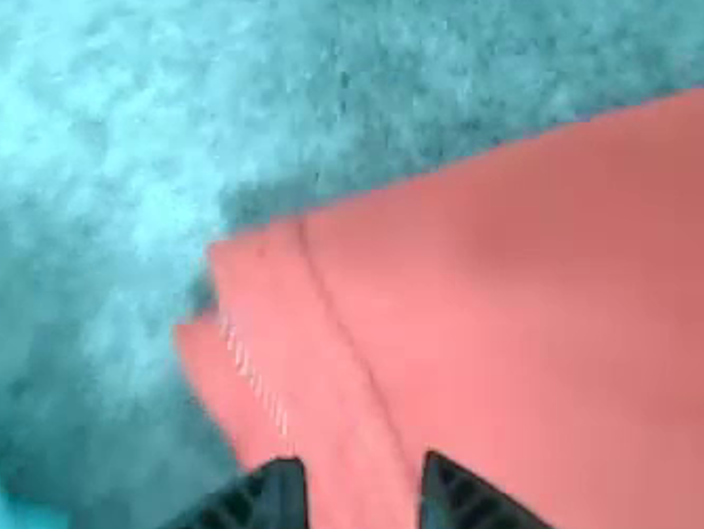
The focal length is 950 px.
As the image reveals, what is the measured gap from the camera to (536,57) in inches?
6.80

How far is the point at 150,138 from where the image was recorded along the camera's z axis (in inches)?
7.08

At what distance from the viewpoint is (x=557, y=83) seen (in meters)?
0.174

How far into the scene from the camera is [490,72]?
174mm

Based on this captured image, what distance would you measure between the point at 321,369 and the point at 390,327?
0.053 ft

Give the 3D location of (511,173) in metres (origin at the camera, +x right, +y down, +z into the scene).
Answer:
(0.029, -0.017, 0.177)

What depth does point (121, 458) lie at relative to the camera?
0.634 feet

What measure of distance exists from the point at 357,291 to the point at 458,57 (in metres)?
0.047

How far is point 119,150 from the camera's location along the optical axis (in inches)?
7.10

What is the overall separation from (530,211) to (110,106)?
0.080 m

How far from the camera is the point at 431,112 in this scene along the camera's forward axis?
176mm

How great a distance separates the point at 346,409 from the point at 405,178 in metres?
0.047

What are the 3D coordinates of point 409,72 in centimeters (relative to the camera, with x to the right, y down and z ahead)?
(1.1, -3.5, 17.5)

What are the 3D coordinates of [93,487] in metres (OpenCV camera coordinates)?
(-0.053, 0.046, 0.195)

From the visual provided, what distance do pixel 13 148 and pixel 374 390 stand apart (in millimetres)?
82

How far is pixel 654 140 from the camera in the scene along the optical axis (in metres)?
0.175

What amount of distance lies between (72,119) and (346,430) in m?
0.079

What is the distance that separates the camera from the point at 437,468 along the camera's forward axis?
5.00 inches
